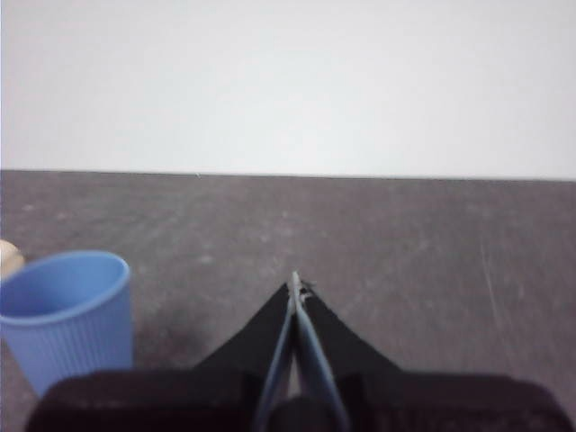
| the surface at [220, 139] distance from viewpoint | 76.3 centimetres |
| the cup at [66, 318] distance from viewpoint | 24.0 centimetres |
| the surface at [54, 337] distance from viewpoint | 24.0 centimetres |
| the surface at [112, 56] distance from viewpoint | 71.7 centimetres |
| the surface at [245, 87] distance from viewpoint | 71.7 centimetres |
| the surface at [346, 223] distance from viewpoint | 57.8 centimetres |
